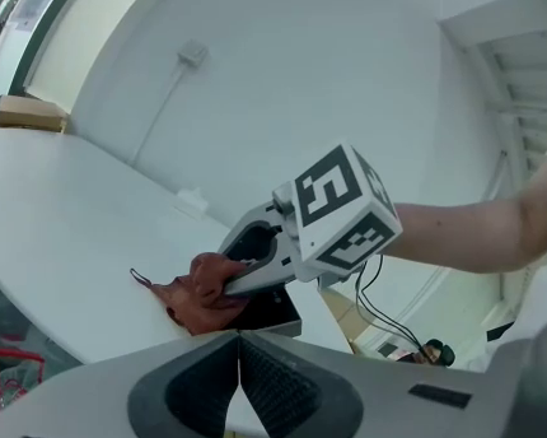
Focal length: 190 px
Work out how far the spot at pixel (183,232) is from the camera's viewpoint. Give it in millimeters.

Depth: 437 mm.

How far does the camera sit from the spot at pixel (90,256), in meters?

It's about 0.187 m away.

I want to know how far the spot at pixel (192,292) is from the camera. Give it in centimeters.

It's roughly 20.0 cm from the lens.

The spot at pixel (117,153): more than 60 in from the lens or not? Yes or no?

no

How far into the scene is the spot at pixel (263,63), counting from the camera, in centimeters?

About 63.9 cm from the camera.

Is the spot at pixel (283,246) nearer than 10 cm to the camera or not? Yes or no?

no

